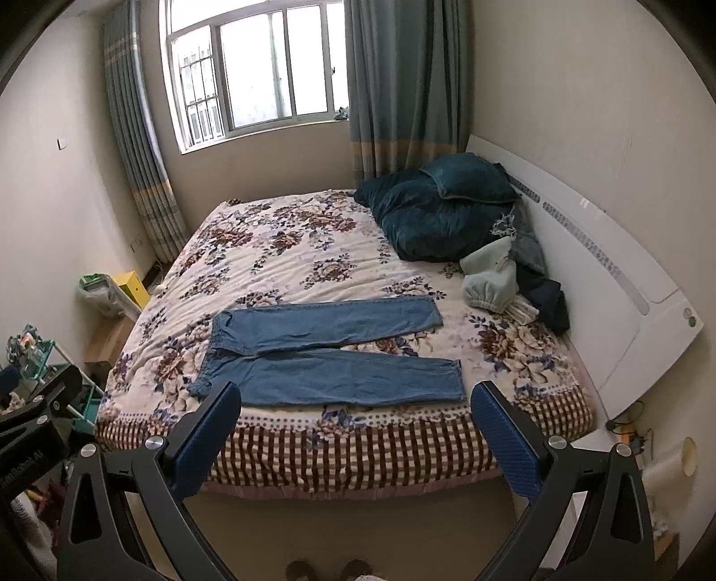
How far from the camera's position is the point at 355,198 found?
159.5 cm

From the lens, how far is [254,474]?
0.565 metres

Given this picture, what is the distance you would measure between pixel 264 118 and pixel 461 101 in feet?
4.746

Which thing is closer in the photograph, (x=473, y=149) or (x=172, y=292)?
(x=172, y=292)

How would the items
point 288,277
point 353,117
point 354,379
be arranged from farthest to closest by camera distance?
point 353,117
point 288,277
point 354,379

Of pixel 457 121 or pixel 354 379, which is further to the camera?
pixel 457 121

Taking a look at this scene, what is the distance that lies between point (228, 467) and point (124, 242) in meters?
2.125

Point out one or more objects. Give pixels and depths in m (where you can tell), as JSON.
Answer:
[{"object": "quilt", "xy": [443, 210], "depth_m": 1.091}, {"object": "headboard", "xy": [604, 259]}]

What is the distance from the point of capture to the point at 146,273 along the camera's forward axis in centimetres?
194.5

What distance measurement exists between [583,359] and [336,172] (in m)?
1.927

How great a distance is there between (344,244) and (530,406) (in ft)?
3.361

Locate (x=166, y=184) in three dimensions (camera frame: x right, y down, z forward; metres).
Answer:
(-1.526, -0.966, 1.700)

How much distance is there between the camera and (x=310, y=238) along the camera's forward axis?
1.327 metres

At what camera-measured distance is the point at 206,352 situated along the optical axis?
850mm

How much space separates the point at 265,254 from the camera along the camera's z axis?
1257mm

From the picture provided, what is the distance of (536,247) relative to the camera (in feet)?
3.155

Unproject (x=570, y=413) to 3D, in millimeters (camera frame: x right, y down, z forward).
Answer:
(668, 341, 606)

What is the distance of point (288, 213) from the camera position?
5.112 feet
